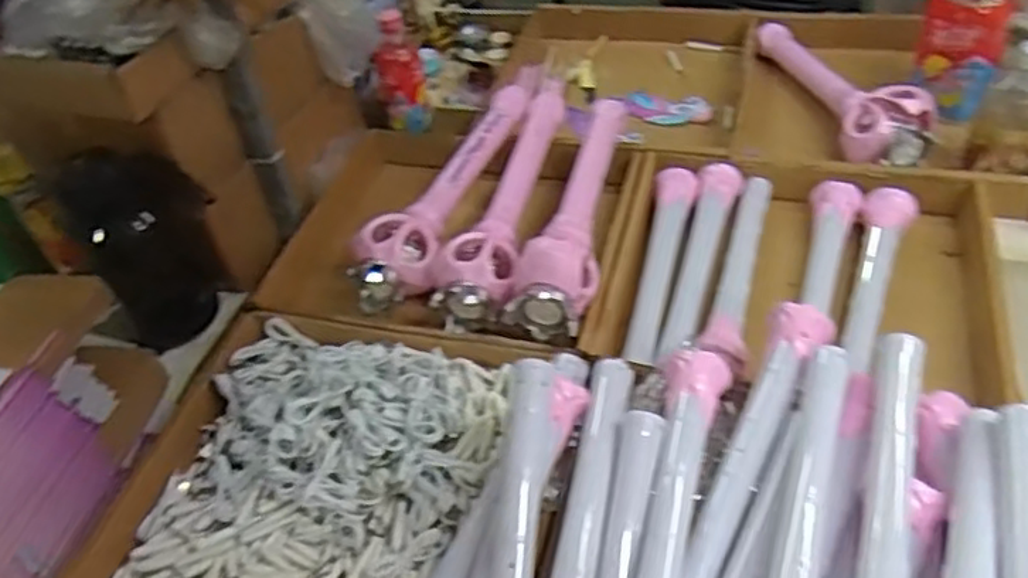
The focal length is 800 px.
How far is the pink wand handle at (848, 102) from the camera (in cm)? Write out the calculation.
Opposite edges: (756, 41), (936, 122)
True size ≈ 26.5 cm
Size in the image = √((936 − 756)² + (122 − 41)²) = 197 px
Depth = focal length × true size ÷ size in the image = 800 × 26.5 ÷ 197 = 107.6 cm
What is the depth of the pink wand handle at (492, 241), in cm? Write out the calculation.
Opposite edges: (549, 78), (463, 331)
True size ≈ 32.2 cm
Size in the image = √((549 − 463)² + (331 − 78)²) = 267 px
Depth = focal length × true size ÷ size in the image = 800 × 32.2 ÷ 267 = 96.5 cm
